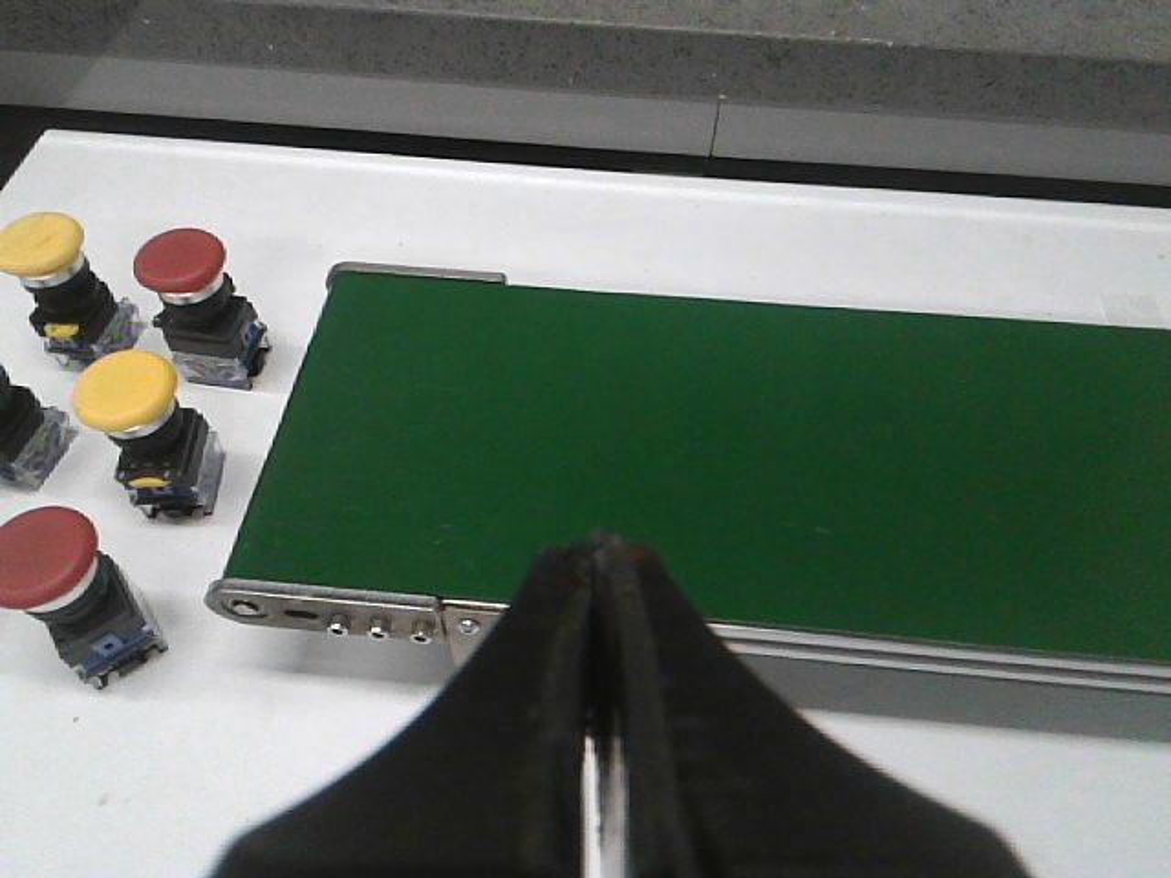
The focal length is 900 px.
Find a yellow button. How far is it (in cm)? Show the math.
Location: (123, 392)
Endpoints: (75, 390), (174, 390)
Span in the image = 174 - 75 = 99 px
Actual span ~ 3.6 cm
Distance from the camera = focal length * actual span / span in the image = 900 * 3.6 / 99 = 32.7 cm
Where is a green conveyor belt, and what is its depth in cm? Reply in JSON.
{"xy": [884, 474], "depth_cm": 33.8}
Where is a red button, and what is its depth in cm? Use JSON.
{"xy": [50, 540], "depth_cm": 31.0}
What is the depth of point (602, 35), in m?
0.473
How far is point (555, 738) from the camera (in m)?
0.068
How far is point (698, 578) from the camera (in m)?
0.311
